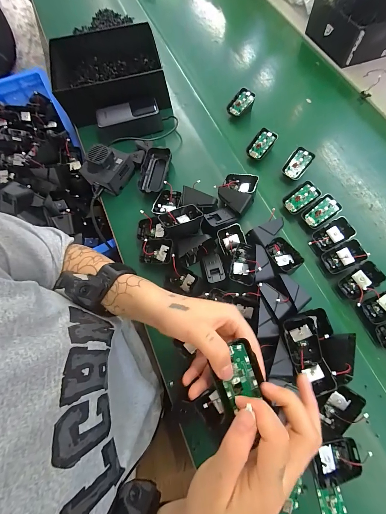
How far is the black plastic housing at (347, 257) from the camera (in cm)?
41.9
